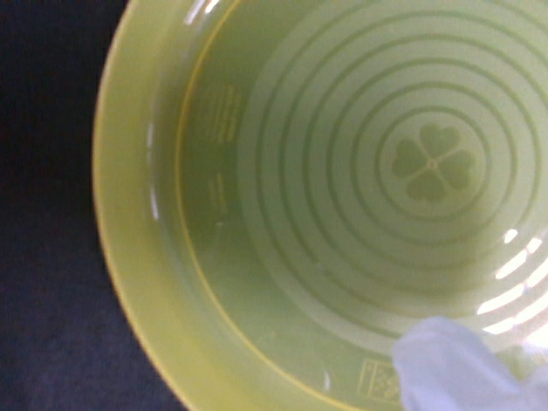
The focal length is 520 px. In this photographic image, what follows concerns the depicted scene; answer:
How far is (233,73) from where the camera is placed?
5.95 inches

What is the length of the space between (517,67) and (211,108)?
8.7 cm

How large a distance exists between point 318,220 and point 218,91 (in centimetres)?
4.7

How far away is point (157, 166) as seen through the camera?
149 millimetres

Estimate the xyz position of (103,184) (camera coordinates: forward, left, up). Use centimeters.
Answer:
(13.7, 4.5, 0.6)

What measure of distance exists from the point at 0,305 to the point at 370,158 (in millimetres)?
116

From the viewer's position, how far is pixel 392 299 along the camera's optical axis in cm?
14.8

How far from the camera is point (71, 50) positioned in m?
0.155

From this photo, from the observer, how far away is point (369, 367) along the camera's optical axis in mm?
148

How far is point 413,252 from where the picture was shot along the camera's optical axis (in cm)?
14.8

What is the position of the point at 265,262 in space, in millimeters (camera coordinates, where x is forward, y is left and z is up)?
(150, 3, -16)

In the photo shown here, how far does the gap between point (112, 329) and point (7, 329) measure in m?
0.031

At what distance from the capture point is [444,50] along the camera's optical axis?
149mm

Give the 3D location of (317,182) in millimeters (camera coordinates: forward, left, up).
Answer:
(150, -12, 7)

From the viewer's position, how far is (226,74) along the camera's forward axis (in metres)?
0.151

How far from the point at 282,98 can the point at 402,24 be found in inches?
1.57

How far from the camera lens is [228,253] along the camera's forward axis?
0.493 ft

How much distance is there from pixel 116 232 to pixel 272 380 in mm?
59
